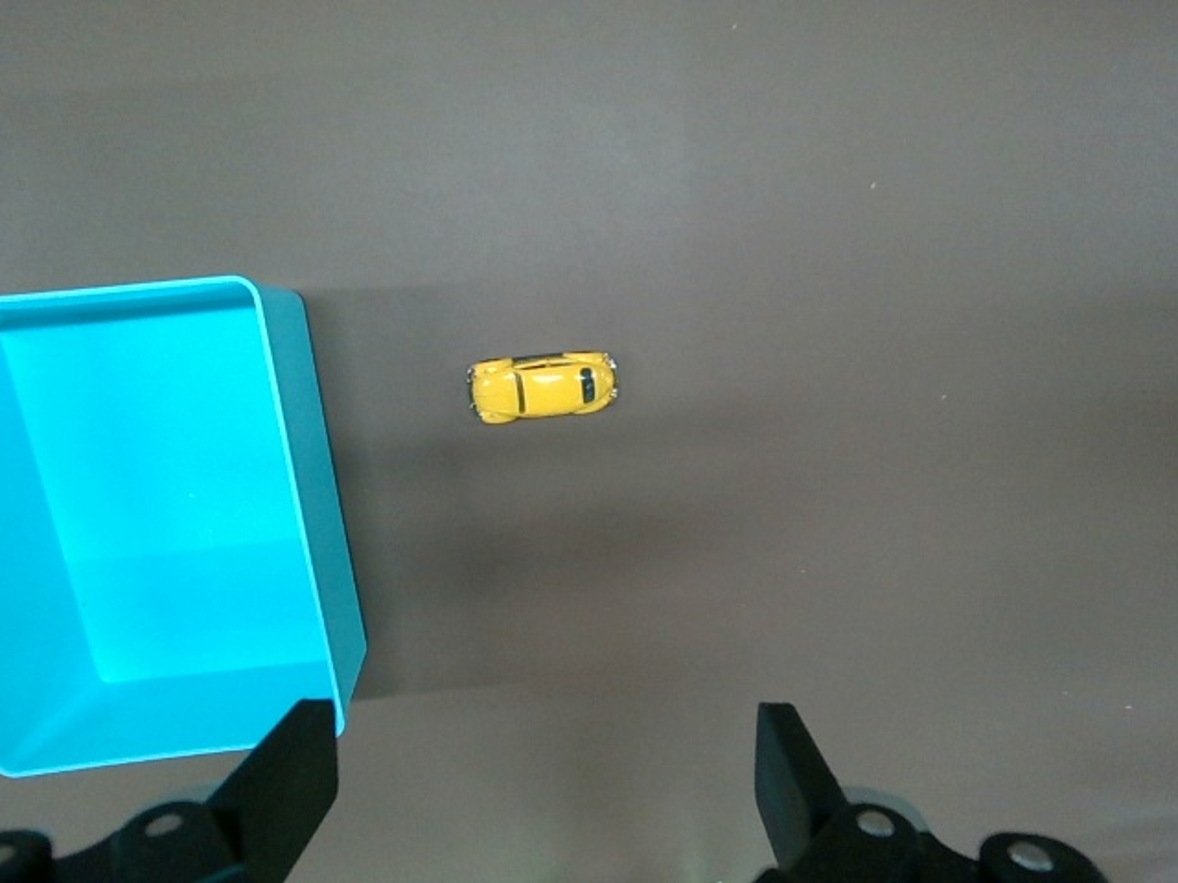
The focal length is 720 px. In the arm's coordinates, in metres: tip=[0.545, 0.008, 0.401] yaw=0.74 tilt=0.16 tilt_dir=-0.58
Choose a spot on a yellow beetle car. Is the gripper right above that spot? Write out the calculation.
Yellow beetle car: at (554, 385)
Going straight down, the gripper lands at: (559, 410)
Gap right in the picture ≈ -0.003 m
Gap up in the picture ≈ 0.019 m
Picture right, in the arm's axes = (cos(yaw), sin(yaw)) = (cos(0.74), sin(0.74)) = (0.738, 0.674)
Picture up, in the arm's axes = (-sin(yaw), cos(yaw)) = (-0.674, 0.738)
Move = gap right × picture right + gap up × picture up = -0.003 × (0.738, 0.674) + 0.019 × (-0.674, 0.738) = (-0.015, 0.012) m
New position = tip + move = (0.545, 0.008) + (-0.015, 0.012) = (0.530, 0.020) m
Length of the move = √((-0.015)² + 0.012²) = 0.019 m
Lined up (within 0.02 m)? 0.019 < 0.02, so yes
